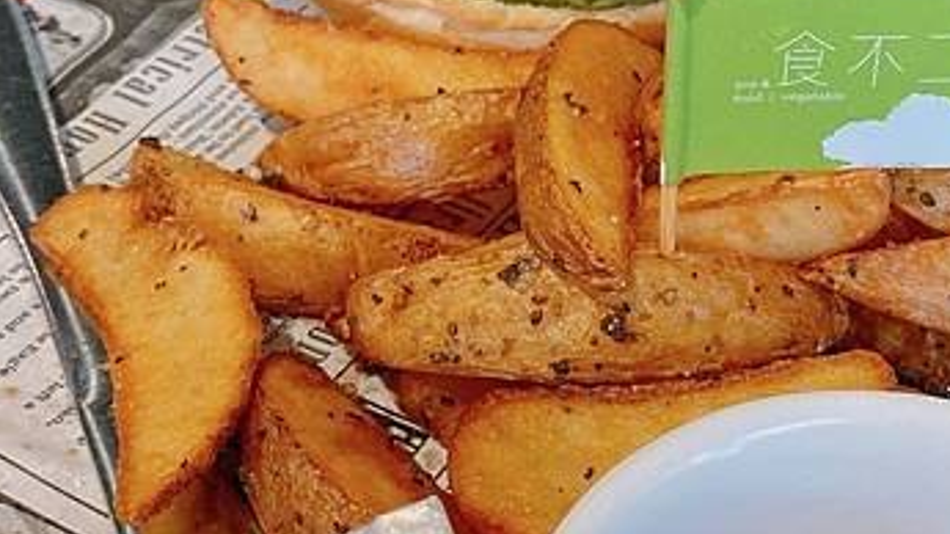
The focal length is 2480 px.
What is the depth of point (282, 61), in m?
0.415
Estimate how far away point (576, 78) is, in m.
0.378
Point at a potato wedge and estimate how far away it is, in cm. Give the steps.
Location: (585, 328)
Opposite edges: (348, 317), (843, 317)
Span in pixels = 843 - 348 = 495 px
Real span ≈ 7.3 cm
Depth = focal length × real span / span in pixels = 2480 × 7.3 / 495 = 36.6 cm
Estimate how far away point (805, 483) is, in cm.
33.4
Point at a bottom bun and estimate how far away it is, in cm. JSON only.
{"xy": [463, 12], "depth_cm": 45.5}
